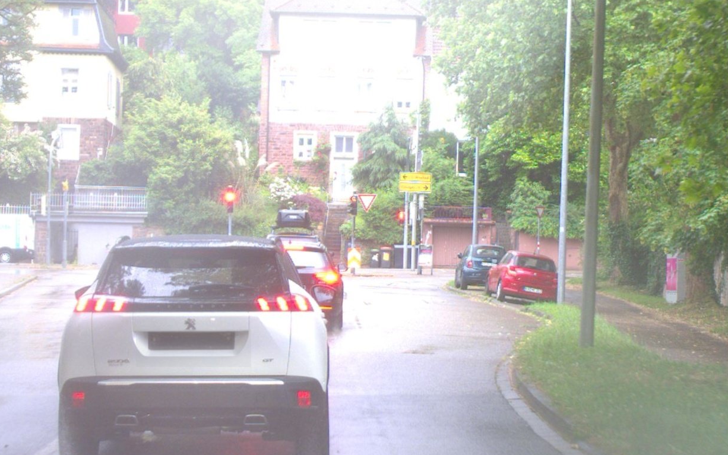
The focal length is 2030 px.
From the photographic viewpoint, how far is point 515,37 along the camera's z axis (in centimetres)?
5323

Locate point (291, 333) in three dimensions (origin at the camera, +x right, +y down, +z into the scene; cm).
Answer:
(-44, 64, 1243)

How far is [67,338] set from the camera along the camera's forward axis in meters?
12.7

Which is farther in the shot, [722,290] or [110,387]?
[722,290]

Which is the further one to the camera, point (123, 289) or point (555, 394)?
point (555, 394)

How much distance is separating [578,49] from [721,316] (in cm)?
835

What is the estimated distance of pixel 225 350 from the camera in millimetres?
12356

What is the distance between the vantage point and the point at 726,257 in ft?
159

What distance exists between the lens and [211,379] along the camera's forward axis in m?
12.4

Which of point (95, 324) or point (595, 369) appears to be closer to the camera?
point (95, 324)

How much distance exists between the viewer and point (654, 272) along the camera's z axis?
7160 centimetres

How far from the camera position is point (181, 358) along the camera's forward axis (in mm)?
12327

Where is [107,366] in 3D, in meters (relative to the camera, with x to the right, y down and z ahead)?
(-1.57, 0.84, 12.40)

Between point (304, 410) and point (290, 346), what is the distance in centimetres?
40

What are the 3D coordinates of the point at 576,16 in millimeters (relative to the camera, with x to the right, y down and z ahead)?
(5193, -5108, 49807)

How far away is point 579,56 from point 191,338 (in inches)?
1666

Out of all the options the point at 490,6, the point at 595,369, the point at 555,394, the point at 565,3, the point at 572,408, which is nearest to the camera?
the point at 572,408

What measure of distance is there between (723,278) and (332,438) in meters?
45.2

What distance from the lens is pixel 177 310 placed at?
490 inches

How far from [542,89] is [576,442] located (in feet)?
123

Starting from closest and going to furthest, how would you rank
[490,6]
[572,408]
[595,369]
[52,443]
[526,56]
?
[52,443] < [572,408] < [595,369] < [526,56] < [490,6]

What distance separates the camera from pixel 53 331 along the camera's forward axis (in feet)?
40.7

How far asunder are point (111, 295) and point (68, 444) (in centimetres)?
93
